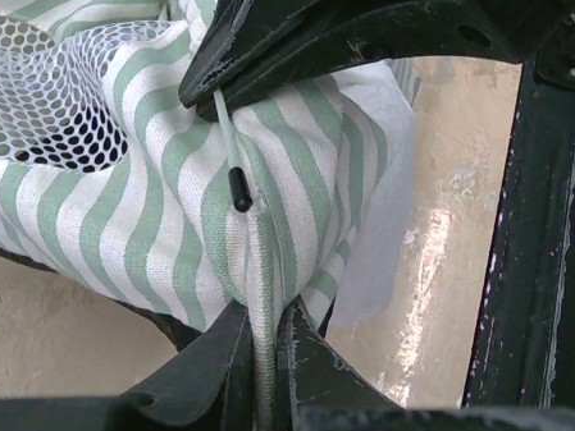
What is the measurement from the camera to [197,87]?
0.159 metres

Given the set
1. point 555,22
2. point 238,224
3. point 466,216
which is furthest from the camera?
point 466,216

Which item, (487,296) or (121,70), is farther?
(487,296)

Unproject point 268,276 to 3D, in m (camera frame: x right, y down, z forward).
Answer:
(-0.005, 0.015, 0.122)

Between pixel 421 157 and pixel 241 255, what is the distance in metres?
0.368

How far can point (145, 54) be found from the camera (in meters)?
0.173

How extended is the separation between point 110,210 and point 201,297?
46 mm

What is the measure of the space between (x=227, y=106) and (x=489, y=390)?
350 mm

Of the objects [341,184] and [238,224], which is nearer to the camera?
[238,224]

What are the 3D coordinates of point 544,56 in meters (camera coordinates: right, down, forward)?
(0.265, -0.163, 0.505)

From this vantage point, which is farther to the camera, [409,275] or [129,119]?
[409,275]

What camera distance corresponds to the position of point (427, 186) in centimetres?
45.7

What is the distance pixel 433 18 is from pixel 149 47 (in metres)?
0.107

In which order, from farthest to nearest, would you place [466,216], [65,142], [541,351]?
[466,216] > [541,351] > [65,142]

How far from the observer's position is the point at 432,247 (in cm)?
43.8

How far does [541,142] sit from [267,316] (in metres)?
0.452

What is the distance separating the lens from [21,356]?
0.382 meters

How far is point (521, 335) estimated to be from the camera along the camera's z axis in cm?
41.4

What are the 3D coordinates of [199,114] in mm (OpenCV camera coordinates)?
(-30, -34, 169)

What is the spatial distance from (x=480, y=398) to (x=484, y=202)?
0.565 feet

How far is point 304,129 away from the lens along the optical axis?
0.154m

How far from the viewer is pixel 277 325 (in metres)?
0.115

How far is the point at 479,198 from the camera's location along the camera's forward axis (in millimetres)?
457
